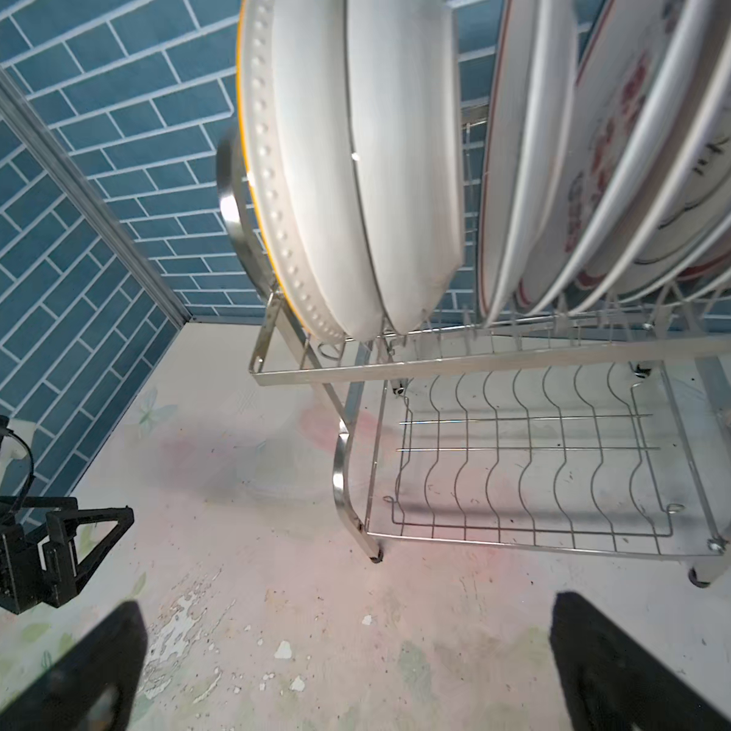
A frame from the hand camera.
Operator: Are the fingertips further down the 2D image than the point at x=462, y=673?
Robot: no
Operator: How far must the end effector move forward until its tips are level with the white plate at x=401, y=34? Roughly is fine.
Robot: 0.16 m
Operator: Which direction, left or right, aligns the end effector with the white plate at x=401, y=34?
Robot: right
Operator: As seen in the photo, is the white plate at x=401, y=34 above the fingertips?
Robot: yes
